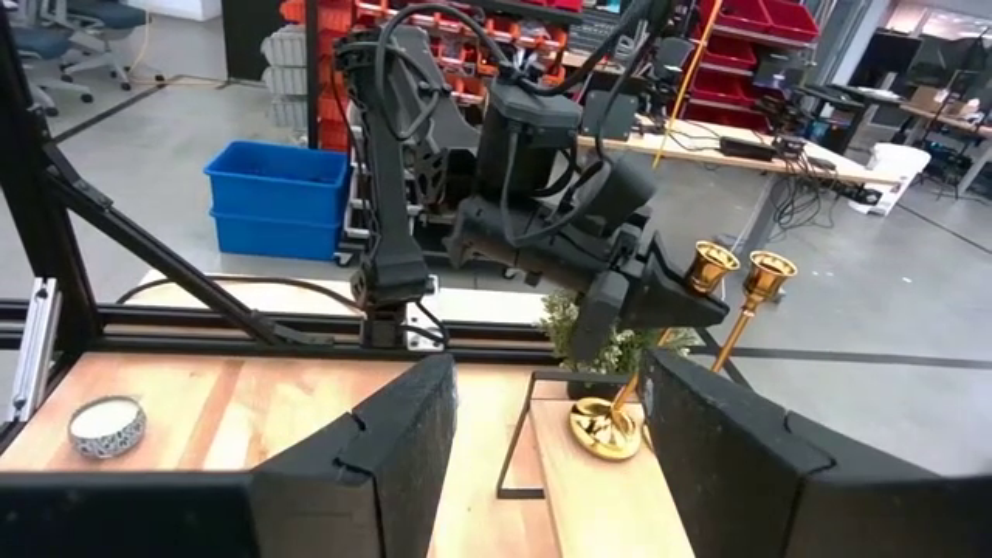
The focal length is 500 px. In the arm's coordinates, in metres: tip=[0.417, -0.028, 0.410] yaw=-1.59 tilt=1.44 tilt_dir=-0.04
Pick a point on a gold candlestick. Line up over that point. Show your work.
Gold candlestick: at (605, 427)
Where the gripper would land: below the picture
Offset right in the picture ≈ 0.123 m
Offset up in the picture ≈ 0.251 m
Picture right, in the arm's axes = (cos(yaw), sin(yaw)) = (cos(-1.59), sin(-1.59)) = (-0.019, -1.000)
Picture up, in the arm's axes = (-sin(yaw), cos(yaw)) = (1.000, -0.019)
Move = offset right × picture right + offset up × picture up = 0.123 × (-0.019, -1.000) + 0.251 × (1.000, -0.019) = (0.249, -0.128) m
Goal = tip + move = (0.417, -0.028) + (0.249, -0.128) = (0.666, -0.156) m
Distance to move = √(0.249² + (-0.128)²) = 0.280 m
Lined up to begin with (within 0.02 m)? 0.280 ≥ 0.02, so no
